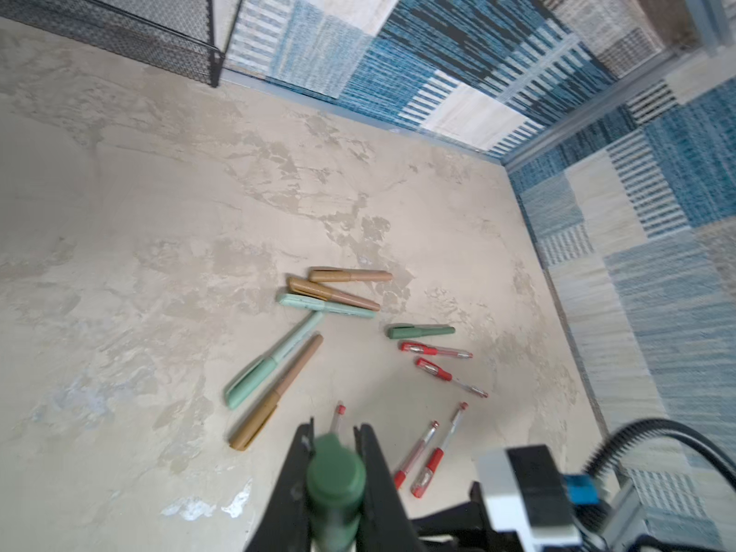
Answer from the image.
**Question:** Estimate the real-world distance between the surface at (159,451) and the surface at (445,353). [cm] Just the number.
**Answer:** 37.9

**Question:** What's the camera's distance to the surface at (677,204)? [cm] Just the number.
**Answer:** 66.3

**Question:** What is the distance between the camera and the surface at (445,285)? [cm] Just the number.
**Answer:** 54.4

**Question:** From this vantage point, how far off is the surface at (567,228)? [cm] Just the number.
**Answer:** 80.1

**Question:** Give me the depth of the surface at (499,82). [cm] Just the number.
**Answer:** 61.4

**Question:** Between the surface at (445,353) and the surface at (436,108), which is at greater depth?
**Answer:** surface at (436,108)

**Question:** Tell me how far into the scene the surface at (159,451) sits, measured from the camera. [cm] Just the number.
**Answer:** 24.6

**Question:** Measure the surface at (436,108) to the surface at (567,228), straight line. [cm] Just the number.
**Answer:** 43.7

